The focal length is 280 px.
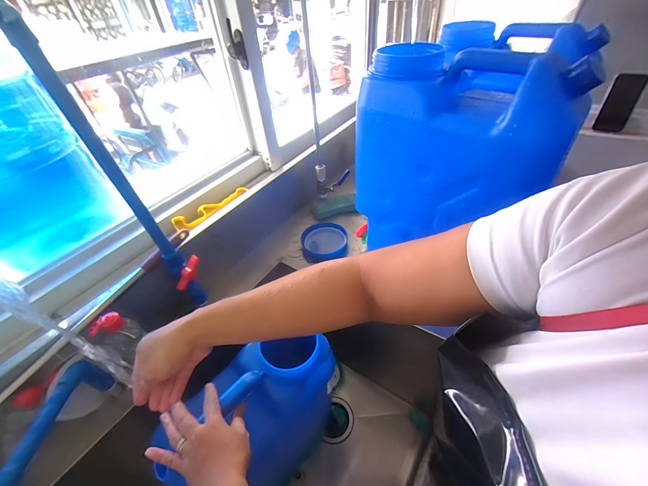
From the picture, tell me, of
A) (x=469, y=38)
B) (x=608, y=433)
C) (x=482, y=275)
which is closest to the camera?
(x=608, y=433)

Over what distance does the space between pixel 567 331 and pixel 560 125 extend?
0.303 meters

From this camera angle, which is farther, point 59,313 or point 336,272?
point 59,313

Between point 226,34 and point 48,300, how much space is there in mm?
603

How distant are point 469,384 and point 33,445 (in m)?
0.532

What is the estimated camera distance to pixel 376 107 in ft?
1.504

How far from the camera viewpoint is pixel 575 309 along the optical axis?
0.177 metres

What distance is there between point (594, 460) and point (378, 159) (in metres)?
0.450

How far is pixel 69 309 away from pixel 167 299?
6.17 inches

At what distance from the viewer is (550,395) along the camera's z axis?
176mm

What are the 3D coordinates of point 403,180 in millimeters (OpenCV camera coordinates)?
(138, -108, 493)

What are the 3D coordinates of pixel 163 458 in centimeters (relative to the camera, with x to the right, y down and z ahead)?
(-22.0, 29.6, 39.0)

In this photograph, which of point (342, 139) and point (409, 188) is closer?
point (409, 188)

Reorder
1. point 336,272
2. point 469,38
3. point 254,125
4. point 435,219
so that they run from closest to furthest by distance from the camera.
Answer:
1. point 336,272
2. point 435,219
3. point 469,38
4. point 254,125

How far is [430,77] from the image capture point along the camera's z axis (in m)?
0.428

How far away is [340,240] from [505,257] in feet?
1.743

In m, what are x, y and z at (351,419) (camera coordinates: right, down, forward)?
(0.075, 0.489, 0.789)

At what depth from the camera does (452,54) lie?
2.017 ft

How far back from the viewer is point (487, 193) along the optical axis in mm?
418

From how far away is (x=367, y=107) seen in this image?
0.471 meters

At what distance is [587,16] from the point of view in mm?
802

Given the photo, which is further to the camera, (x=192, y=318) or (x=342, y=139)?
(x=342, y=139)

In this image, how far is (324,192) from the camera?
2.801 feet
